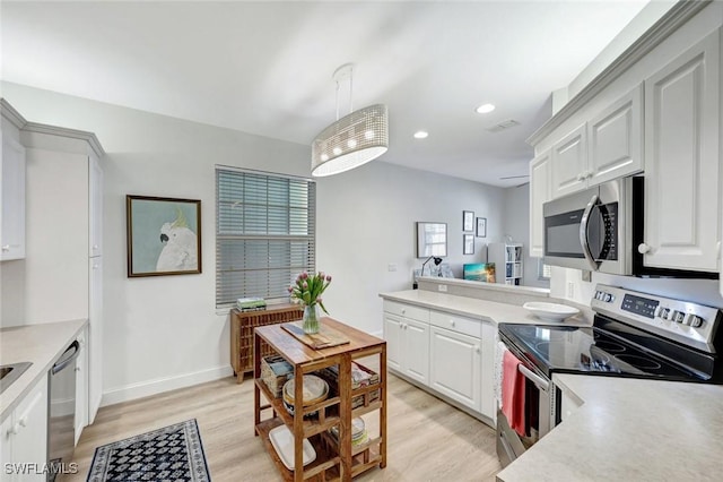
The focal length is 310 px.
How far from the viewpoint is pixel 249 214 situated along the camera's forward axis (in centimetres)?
354

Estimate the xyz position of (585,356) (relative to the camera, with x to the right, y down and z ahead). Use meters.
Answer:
(1.03, 0.53, 1.41)

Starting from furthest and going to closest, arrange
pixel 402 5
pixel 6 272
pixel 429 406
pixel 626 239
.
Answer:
pixel 429 406
pixel 6 272
pixel 402 5
pixel 626 239

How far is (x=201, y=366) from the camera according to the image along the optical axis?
3.18 meters

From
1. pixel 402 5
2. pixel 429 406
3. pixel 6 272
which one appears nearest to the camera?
pixel 402 5

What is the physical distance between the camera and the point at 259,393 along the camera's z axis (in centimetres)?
229

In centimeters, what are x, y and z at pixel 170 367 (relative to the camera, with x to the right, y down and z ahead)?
(-188, 124, 302)

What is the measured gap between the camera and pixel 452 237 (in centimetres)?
573

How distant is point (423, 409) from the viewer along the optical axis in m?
2.65

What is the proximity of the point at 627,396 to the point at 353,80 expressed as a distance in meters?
2.37

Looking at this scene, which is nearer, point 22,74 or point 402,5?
point 402,5

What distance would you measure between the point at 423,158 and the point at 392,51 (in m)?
2.66

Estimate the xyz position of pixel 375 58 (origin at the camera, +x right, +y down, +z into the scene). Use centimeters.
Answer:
(9, -122, 205)

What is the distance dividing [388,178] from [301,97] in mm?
2316

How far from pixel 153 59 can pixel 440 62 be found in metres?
1.97

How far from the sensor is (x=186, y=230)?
3078 millimetres

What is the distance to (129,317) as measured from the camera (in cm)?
283

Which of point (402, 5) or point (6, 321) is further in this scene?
point (6, 321)

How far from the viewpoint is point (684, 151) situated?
1.10 m

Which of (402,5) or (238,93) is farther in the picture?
(238,93)

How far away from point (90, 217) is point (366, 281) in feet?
10.2

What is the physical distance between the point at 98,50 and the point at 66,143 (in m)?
0.68

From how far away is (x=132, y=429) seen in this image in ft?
7.73
